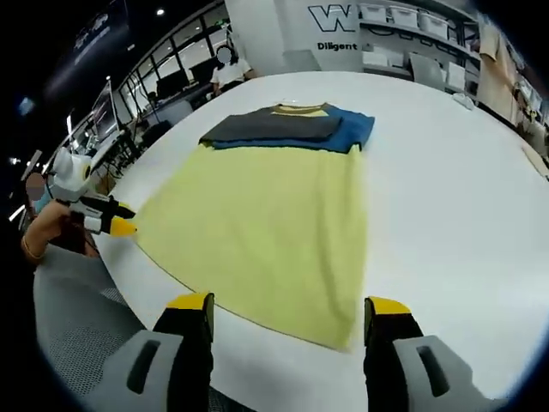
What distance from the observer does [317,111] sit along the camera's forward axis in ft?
1.15

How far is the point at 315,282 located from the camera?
5.72 inches

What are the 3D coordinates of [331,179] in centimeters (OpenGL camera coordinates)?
(5.8, 4.3, -21.4)

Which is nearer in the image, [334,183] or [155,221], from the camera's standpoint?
[334,183]

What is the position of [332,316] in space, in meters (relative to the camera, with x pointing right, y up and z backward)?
(0.039, -0.081, -0.125)

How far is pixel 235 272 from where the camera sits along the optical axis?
165 millimetres

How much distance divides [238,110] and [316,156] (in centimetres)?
38.2

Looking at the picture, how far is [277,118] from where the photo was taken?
0.36 m

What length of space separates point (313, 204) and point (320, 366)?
0.16 m

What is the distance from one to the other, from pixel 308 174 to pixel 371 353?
0.675ft

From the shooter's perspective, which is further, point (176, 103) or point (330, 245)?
point (176, 103)

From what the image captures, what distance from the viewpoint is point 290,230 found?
183 mm

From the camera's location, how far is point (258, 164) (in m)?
0.27

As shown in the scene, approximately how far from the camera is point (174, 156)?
14.85 inches

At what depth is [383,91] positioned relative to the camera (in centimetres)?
43.9

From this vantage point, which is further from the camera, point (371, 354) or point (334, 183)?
point (334, 183)

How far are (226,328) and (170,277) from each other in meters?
0.10
